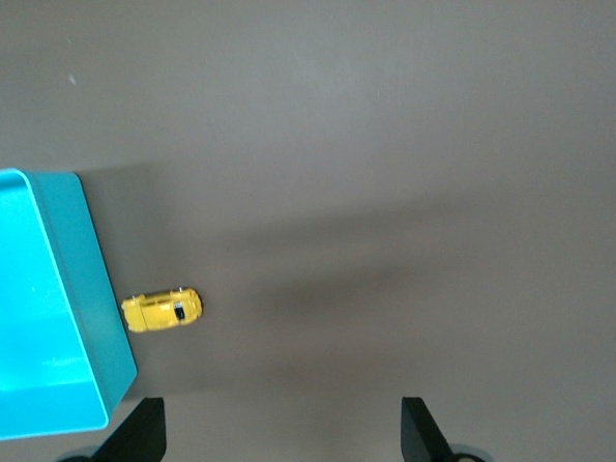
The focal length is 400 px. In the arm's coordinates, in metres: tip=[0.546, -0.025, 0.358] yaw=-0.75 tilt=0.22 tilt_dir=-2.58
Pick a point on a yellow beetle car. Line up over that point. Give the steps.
Yellow beetle car: pixel (172, 308)
Going straight down, the gripper lands at: (317, 215)
Gap right in the picture: about -0.194 m
Gap up in the picture: about -0.116 m
Picture right, in the arm's axes = (cos(yaw), sin(yaw)) = (cos(-0.75), sin(-0.75)) = (0.732, -0.682)
Picture up, in the arm's axes = (-sin(yaw), cos(yaw)) = (0.682, 0.732)
Move = gap right * picture right + gap up * picture up = -0.194 * (0.732, -0.682) + (-0.116) * (0.682, 0.732) = (-0.221, 0.047) m
Target = tip + move = (0.546, -0.025) + (-0.221, 0.047) = (0.325, 0.022) m
Distance to move = sqrt((-0.221)^2 + 0.047^2) = 0.226 m
Lined up before moving (within 0.02 m)? 0.226 >= 0.02, so no
